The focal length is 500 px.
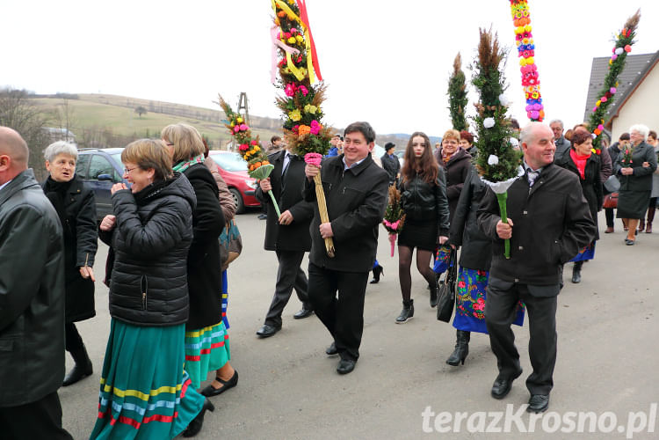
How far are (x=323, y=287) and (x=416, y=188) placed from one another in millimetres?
1817

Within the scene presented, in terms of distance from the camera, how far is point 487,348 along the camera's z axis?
477cm

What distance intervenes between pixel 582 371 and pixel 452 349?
43.4 inches

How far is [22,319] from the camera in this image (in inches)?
92.2

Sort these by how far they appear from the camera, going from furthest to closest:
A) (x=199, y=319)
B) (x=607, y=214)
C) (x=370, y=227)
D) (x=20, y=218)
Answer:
(x=607, y=214) → (x=370, y=227) → (x=199, y=319) → (x=20, y=218)

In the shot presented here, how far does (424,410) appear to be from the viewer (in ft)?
11.8

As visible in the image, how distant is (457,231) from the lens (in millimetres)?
4461

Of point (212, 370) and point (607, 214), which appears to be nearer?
point (212, 370)

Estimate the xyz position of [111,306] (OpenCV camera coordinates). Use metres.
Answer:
(-1.29, 0.51, 2.97)

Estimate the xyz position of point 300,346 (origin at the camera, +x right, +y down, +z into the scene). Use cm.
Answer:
(-28, 122, 486)

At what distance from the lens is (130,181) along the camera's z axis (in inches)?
116

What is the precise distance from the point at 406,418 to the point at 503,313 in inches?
40.5

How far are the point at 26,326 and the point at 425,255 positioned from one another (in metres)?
4.10

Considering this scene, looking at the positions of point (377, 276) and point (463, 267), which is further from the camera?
point (377, 276)

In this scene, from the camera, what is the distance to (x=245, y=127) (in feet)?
18.8

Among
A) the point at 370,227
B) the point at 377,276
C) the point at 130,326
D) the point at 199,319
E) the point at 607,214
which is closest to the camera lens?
the point at 130,326

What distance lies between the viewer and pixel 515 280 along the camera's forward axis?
3.55m

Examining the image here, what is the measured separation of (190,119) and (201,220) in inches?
2150

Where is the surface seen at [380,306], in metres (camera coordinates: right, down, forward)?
(0.61, 1.04, 6.06)

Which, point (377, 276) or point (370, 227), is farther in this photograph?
point (377, 276)

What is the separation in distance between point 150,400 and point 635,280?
6.75 m

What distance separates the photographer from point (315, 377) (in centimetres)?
421

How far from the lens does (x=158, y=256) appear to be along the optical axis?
2.86 meters
